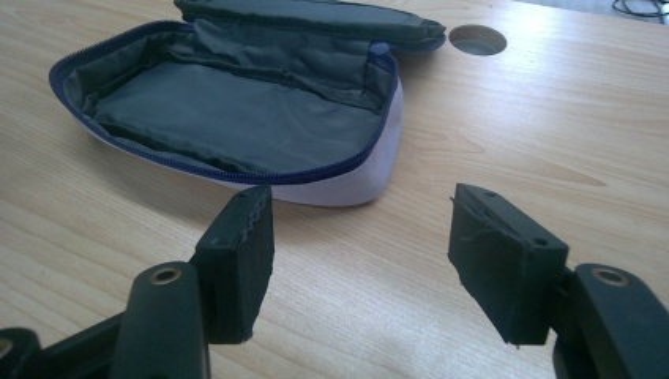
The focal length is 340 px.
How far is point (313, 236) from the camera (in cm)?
19.2
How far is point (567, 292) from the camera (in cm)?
6.7
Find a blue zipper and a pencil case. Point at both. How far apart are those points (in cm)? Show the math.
Blue zipper: at (108, 46), depth ≈ 23.4 cm
Pencil case: at (246, 93), depth ≈ 25.4 cm
Gap across the image ≈ 9.5 cm
Depth gap = 25.4 - 23.4 = 2.0 cm
Distance = sqrt(gap across the image^2 + depth gap^2) = sqrt(9.5^2 + 2.0^2) = 9.7 cm
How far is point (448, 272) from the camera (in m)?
0.178
